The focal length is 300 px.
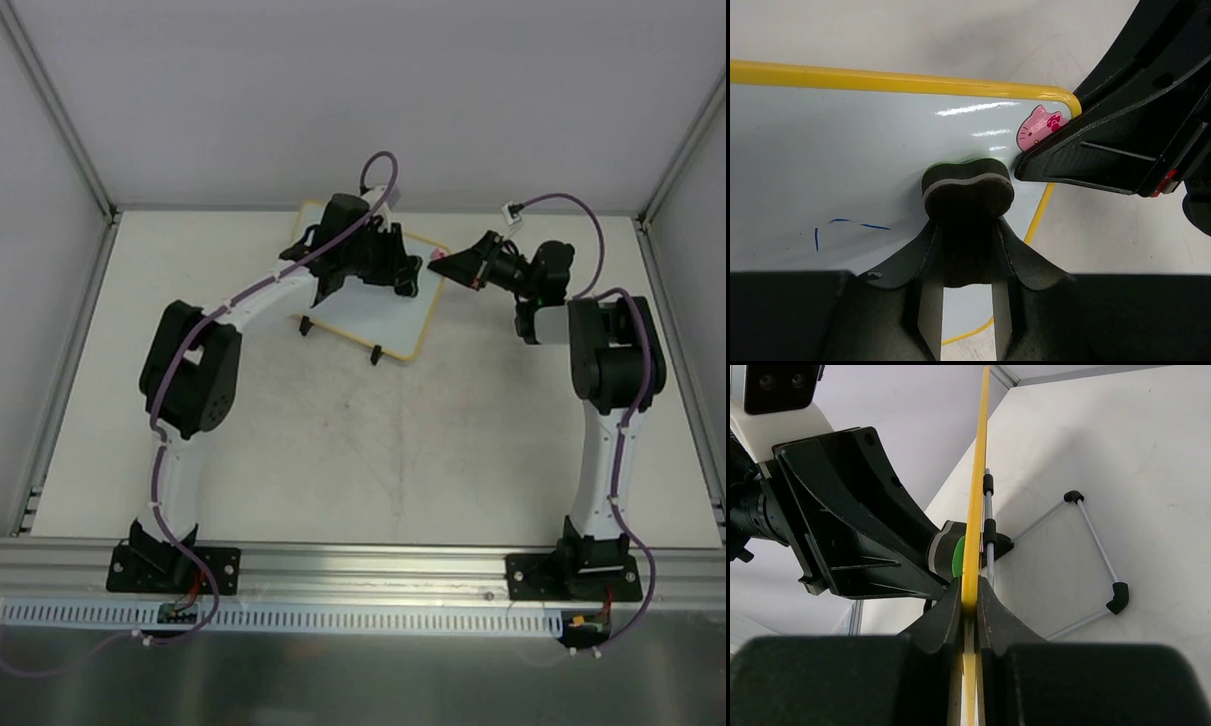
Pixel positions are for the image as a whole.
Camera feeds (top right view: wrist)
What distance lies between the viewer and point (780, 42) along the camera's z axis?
0.22 metres

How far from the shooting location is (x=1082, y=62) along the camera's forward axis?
389 millimetres

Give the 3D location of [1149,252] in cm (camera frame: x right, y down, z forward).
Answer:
(25.5, 9.7, 42.2)

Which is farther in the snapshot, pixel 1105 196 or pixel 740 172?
pixel 1105 196

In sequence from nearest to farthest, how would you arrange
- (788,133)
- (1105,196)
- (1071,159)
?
(788,133), (1071,159), (1105,196)

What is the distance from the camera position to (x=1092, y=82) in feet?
0.52

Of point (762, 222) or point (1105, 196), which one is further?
point (1105, 196)

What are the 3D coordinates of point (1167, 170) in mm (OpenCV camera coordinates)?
(108, -8, 162)

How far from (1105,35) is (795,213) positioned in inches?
18.04

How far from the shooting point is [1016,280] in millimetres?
71

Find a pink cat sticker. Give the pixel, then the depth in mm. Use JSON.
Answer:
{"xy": [1037, 127], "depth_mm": 138}

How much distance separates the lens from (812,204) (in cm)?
11.9

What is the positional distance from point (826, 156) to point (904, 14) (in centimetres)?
21.8

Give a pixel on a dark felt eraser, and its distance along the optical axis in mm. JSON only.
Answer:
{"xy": [967, 187], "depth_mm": 119}

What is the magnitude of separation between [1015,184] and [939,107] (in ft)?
0.21

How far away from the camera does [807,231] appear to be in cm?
12.3

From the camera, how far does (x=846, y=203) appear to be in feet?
0.41

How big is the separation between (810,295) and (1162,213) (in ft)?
1.69

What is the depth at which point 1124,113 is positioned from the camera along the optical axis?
14.1cm
